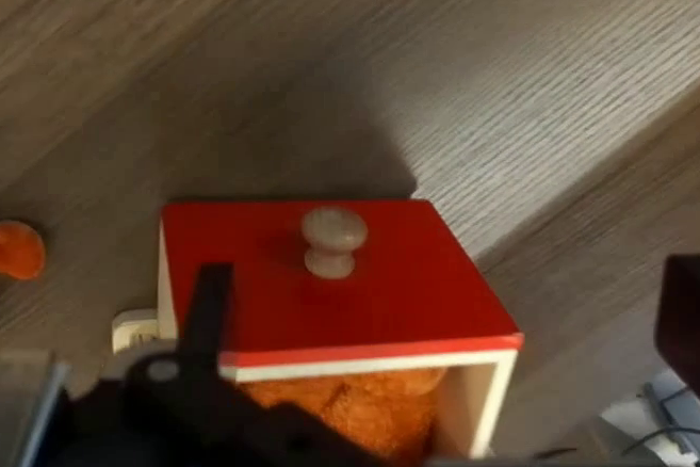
(1) I'm wondering whether the round wooden knob at [332, 225] is less wide than 0.9 centimeters. (Y/N)
Solution: N
